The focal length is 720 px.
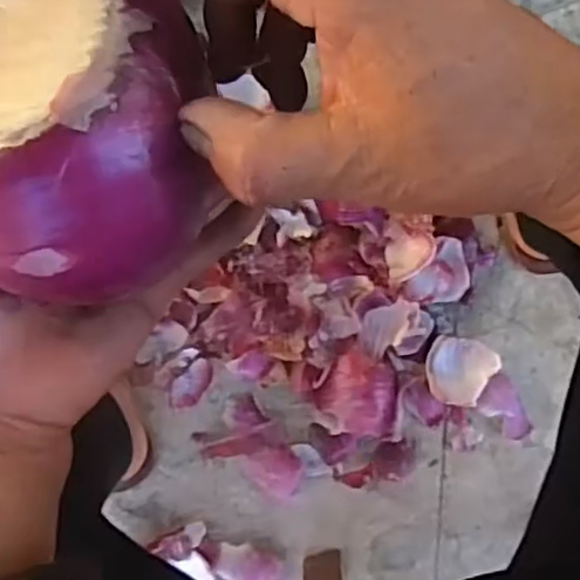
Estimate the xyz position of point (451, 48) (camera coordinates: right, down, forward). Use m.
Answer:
(0.039, -0.058, 0.166)

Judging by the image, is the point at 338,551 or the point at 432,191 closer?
the point at 432,191

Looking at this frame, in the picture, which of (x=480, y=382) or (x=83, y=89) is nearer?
(x=83, y=89)

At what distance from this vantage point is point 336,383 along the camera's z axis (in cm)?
72.1

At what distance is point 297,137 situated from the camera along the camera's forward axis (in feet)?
0.582

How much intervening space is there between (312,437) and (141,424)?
0.559 feet

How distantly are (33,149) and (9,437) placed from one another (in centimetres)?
10.9

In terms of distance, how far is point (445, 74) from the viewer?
16.7cm

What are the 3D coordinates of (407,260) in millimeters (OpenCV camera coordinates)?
(116, -30, 706)

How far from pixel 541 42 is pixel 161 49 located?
102 mm

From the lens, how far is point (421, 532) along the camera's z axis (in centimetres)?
76.9

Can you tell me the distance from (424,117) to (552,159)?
3.6 cm

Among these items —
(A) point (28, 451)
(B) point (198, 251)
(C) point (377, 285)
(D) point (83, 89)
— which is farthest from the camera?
(C) point (377, 285)

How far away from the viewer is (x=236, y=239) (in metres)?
0.296

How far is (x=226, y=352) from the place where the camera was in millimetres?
721

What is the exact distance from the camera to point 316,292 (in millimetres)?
728

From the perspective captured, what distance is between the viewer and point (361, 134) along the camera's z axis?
17.6 centimetres

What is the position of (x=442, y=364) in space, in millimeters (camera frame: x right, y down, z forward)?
(153, 73, 733)

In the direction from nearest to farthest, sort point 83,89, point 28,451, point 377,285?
point 83,89, point 28,451, point 377,285

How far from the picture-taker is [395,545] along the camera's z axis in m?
0.770

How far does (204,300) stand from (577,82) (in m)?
0.556

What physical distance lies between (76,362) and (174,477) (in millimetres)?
538

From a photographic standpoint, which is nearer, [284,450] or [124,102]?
[124,102]
